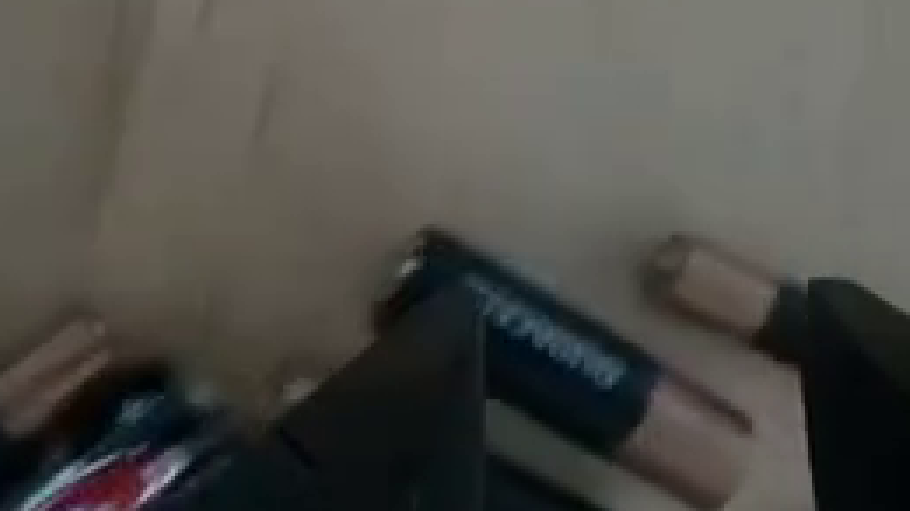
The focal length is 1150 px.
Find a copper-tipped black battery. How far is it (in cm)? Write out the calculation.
Position in the image: (575, 376)
Edge pixels: (401, 271), (739, 476)
Apparent span = √((739 - 401)² + (476 - 271)²) = 395 px
Actual span ≈ 5.0 cm
Distance from the camera = focal length × actual span / apparent span = 1150 × 5.0 / 395 = 14.6 cm
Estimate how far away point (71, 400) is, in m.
0.124
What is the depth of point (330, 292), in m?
0.138
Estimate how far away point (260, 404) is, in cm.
13.6
